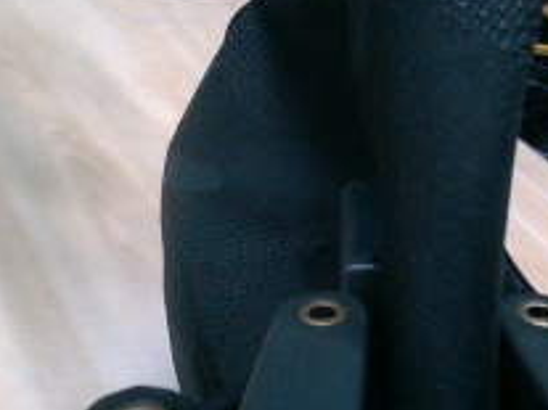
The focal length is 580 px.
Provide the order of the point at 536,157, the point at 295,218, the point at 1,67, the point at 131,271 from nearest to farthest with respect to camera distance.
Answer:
the point at 295,218 < the point at 131,271 < the point at 1,67 < the point at 536,157

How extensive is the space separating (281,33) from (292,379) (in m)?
0.069

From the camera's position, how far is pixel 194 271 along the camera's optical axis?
123 mm

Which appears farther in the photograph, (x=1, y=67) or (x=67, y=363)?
(x=1, y=67)

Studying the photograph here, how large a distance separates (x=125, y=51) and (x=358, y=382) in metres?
0.511

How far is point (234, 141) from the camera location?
0.392ft

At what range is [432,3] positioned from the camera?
0.220ft

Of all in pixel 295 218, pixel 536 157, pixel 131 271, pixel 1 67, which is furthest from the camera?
pixel 536 157

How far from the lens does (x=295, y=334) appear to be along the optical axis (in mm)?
72

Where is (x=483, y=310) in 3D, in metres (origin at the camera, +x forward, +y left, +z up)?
(0.068, -0.025, -0.013)

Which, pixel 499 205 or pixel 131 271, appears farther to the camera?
pixel 131 271

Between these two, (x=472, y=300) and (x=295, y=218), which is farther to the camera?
(x=295, y=218)

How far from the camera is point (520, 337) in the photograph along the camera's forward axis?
0.221 feet

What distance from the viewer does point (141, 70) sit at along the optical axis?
512 mm

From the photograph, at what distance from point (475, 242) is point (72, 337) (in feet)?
0.858

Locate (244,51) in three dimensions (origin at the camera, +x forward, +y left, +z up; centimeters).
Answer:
(11.8, 0.6, 3.1)

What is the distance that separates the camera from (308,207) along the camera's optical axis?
115 millimetres

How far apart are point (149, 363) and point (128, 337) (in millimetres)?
18

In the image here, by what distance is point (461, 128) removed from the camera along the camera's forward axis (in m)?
0.067

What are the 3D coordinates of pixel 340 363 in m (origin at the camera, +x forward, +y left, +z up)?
(0.065, -0.008, -0.018)

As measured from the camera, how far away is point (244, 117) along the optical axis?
118mm

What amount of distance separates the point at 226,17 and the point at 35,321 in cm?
45.9

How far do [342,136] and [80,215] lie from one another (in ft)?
0.916
